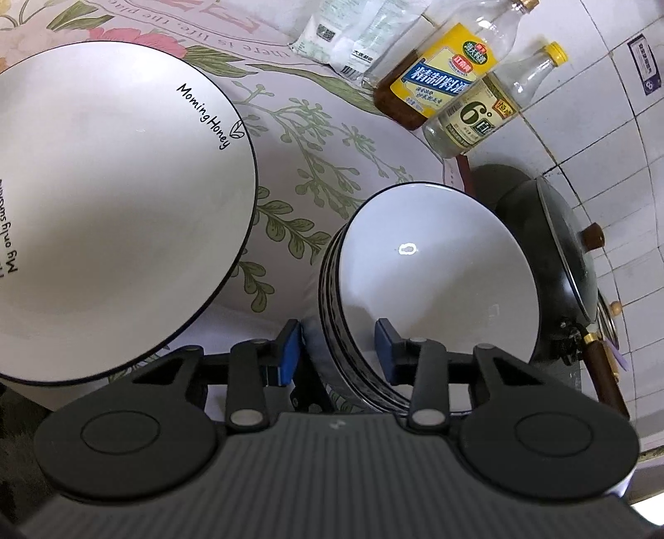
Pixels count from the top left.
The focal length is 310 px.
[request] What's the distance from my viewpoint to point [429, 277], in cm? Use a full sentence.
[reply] Point [429, 277] sits 18.2 cm from the camera.
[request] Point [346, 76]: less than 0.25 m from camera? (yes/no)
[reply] No
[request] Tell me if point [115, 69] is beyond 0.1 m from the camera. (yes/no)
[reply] Yes
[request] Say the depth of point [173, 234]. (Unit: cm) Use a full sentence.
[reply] Relative to the camera, point [173, 234] sits at a depth of 15.7 cm.
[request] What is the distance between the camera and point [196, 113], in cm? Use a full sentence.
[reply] The range from the camera to point [196, 113] is 16.6 cm.
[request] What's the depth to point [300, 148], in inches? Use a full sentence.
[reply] In camera coordinates, point [300, 148] has a depth of 10.1 in.
